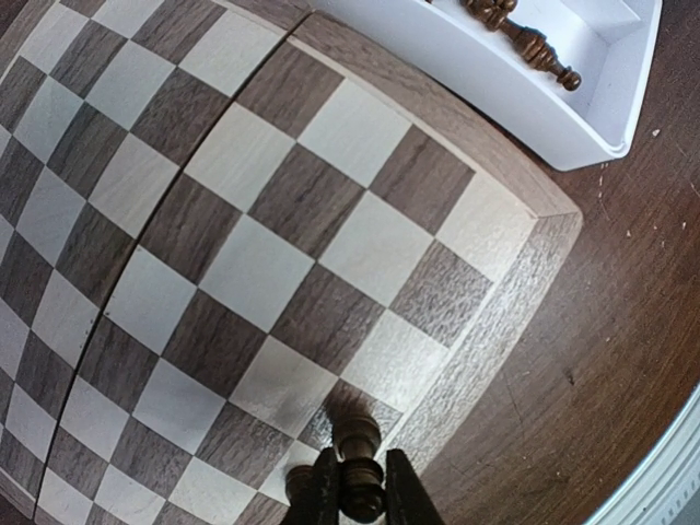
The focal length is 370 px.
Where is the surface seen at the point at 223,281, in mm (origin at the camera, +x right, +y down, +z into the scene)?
(-47, 3, 122)

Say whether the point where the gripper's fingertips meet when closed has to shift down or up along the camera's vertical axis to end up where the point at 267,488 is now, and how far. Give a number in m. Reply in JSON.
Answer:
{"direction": "down", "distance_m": 0.034}

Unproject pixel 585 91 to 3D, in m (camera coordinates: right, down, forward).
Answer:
(0.123, -0.099, 0.158)

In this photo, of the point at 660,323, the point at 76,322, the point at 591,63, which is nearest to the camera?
the point at 76,322

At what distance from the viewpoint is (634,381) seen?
0.593 ft

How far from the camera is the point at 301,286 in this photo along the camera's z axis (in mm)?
126

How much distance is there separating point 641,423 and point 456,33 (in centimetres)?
25.7

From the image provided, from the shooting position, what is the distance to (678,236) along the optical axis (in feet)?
0.589

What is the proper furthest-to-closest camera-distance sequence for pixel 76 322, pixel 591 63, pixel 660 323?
pixel 660 323 → pixel 591 63 → pixel 76 322

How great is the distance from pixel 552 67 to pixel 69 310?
0.241 m

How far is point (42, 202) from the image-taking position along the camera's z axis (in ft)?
0.357

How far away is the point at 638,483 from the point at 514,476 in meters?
0.132

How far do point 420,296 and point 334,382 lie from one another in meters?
0.044

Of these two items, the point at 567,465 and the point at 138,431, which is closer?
the point at 138,431

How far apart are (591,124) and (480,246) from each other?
0.099 metres

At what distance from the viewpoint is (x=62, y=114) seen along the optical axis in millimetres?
107

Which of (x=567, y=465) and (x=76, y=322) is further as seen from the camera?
(x=567, y=465)

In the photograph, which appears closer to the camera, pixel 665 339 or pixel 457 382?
pixel 457 382

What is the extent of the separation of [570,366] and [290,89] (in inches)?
7.39

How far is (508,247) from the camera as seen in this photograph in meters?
0.135

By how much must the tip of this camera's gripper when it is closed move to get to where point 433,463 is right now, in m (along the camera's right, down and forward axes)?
(0.036, 0.042, 0.071)

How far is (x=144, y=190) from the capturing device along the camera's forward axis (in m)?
0.115

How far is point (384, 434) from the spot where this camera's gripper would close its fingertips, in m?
0.043

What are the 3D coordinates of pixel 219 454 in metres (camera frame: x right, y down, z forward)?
(-0.055, 0.071, 0.125)

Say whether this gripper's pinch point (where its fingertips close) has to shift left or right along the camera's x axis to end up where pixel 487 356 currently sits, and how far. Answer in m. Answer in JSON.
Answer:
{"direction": "right", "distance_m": 0.049}

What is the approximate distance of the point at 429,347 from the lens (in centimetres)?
13.4

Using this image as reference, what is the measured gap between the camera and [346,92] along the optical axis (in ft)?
0.402
